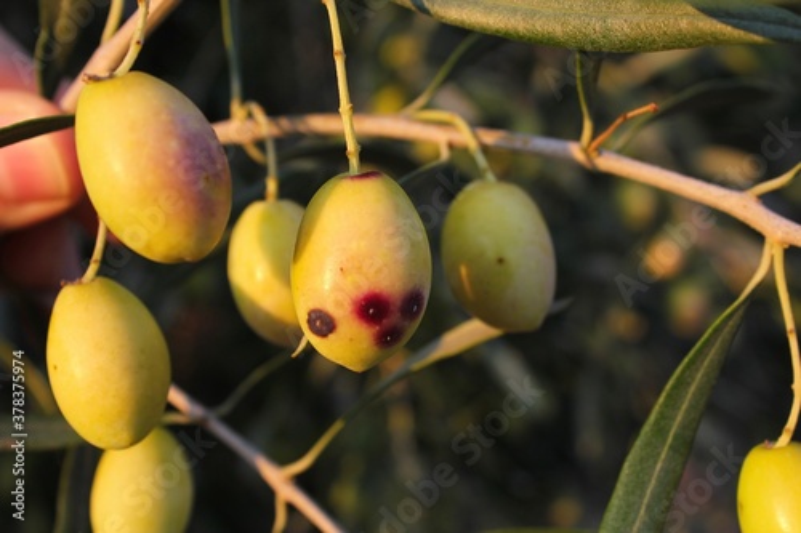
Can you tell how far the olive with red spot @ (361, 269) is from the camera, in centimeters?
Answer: about 17.5 centimeters
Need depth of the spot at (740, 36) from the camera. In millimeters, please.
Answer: about 188 millimeters
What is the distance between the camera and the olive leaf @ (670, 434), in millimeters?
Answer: about 208 millimeters
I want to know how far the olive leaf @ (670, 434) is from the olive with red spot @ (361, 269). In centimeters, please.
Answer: about 5.8 centimeters
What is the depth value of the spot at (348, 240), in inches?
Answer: about 6.9 inches
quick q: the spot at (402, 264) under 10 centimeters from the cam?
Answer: no
